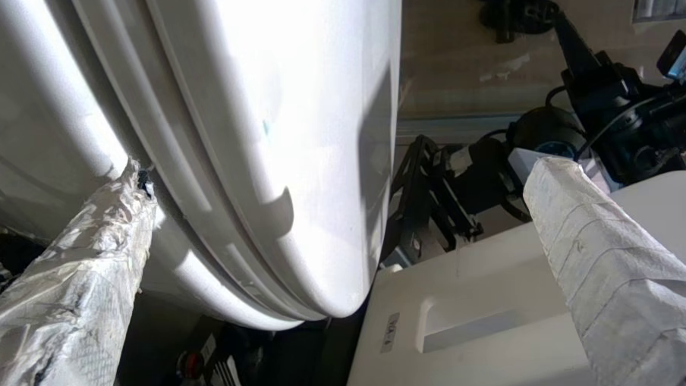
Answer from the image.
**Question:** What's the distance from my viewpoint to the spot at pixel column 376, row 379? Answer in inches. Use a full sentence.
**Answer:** The range from the camera to the spot at pixel column 376, row 379 is 13.8 inches.

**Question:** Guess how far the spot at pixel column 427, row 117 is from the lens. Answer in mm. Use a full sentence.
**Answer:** The z-distance from the camera to the spot at pixel column 427, row 117 is 1233 millimeters.

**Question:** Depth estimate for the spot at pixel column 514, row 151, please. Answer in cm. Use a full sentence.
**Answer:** The spot at pixel column 514, row 151 sits 58.9 centimeters from the camera.

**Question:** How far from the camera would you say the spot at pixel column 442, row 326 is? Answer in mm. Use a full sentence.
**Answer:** The range from the camera to the spot at pixel column 442, row 326 is 361 millimeters.

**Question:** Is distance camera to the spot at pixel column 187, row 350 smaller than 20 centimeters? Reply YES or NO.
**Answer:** NO

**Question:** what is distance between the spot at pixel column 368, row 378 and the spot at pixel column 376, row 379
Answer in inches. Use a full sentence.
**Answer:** The distance separating the spot at pixel column 368, row 378 and the spot at pixel column 376, row 379 is roughly 0.4 inches.

